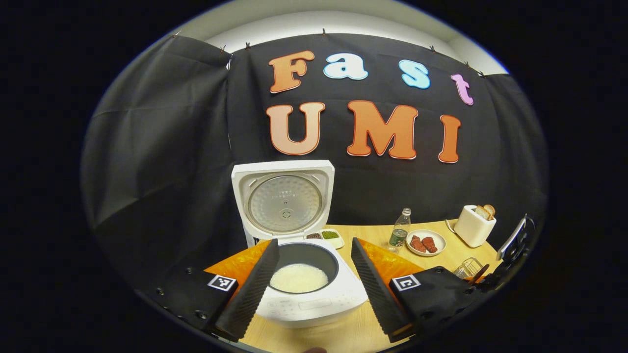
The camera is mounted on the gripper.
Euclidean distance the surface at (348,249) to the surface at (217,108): 1.17 m
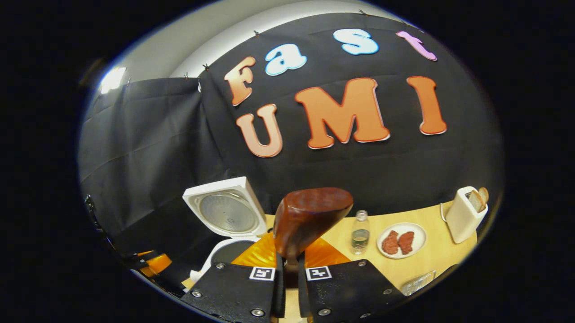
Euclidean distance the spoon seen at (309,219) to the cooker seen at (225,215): 0.40 m
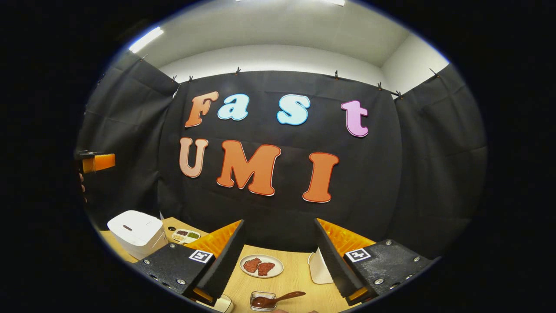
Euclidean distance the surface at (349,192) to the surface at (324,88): 0.77 m
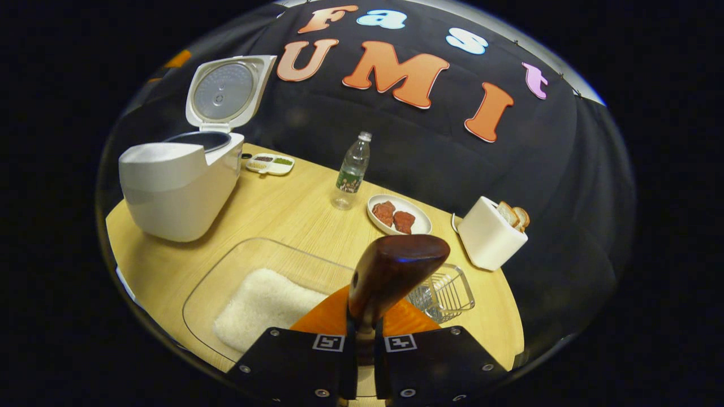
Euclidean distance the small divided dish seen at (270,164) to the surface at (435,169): 0.63 m
